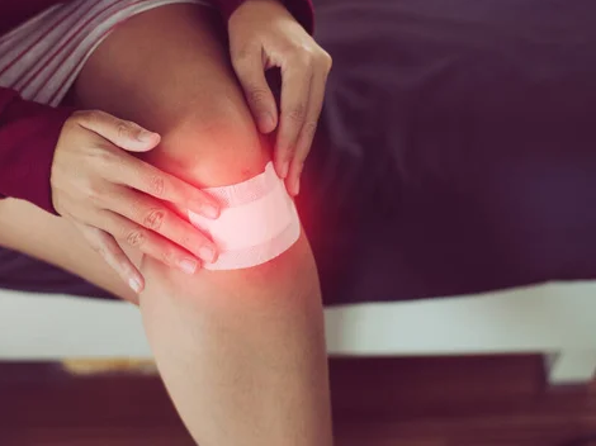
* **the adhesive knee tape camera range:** 0.904 m.
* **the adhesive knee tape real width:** 0.077 m.
